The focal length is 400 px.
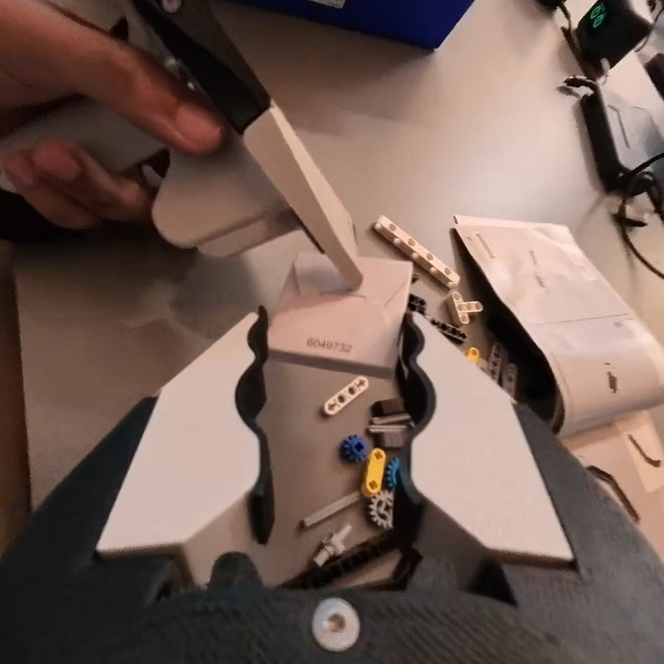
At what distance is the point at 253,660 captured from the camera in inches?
1.77

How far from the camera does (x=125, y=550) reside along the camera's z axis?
6.1 centimetres

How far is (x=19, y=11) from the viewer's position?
12.5 cm

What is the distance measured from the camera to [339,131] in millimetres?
296

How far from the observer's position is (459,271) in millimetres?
290

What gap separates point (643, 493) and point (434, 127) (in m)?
0.323

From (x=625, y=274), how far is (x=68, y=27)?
0.438 m

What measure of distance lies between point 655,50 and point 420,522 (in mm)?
4188

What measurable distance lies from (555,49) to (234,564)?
64.8 centimetres

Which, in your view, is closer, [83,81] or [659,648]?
[659,648]

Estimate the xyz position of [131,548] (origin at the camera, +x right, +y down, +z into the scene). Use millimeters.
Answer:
(-31, 34, 61)

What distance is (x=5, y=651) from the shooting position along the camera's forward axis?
0.049 m

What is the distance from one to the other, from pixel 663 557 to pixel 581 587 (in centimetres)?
29.8

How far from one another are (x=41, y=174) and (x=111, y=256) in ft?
0.172

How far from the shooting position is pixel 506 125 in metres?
0.389

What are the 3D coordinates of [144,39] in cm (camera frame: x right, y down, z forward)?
(-6.3, -9.7, 13.9)

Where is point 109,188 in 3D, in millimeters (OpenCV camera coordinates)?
(-88, -56, 162)

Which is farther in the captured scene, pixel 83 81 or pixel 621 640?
pixel 83 81

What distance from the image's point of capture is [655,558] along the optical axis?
0.059m

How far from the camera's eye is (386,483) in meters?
0.205

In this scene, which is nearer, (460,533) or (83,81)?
(460,533)
